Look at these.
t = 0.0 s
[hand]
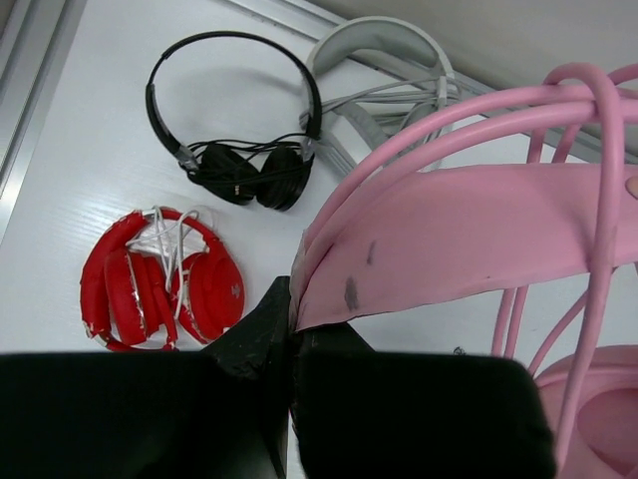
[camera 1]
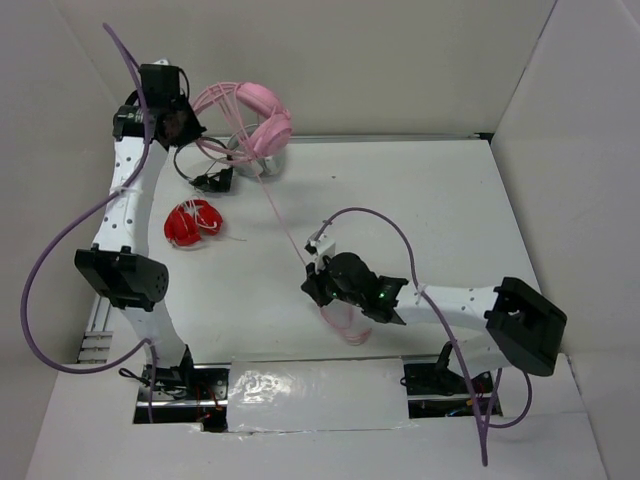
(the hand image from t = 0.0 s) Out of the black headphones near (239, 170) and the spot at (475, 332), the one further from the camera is the spot at (475, 332).
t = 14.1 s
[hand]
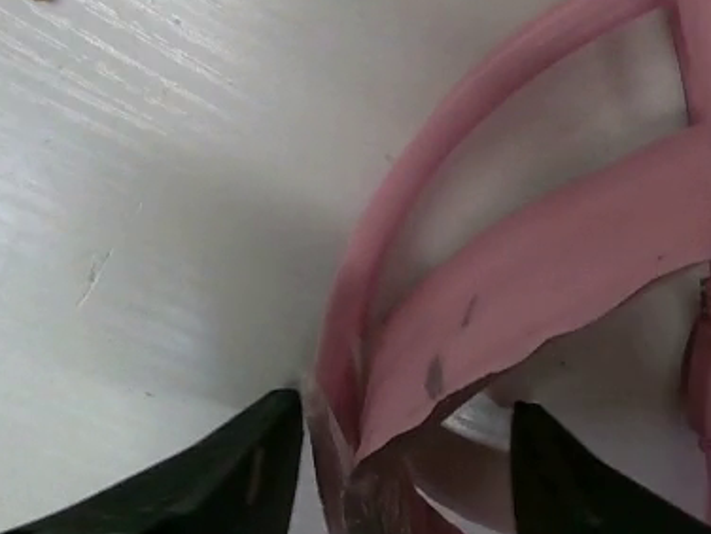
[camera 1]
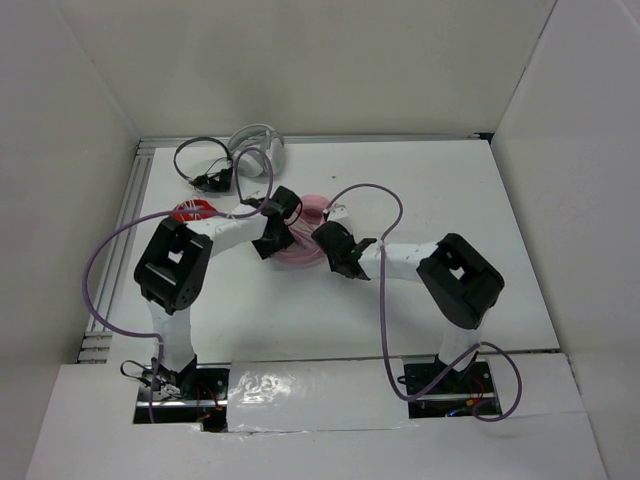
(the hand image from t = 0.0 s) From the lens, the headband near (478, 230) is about 9.2 centimeters away.
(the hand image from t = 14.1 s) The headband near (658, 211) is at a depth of 9.7 centimeters.
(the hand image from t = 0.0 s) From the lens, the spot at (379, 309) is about 9.1 centimeters away.
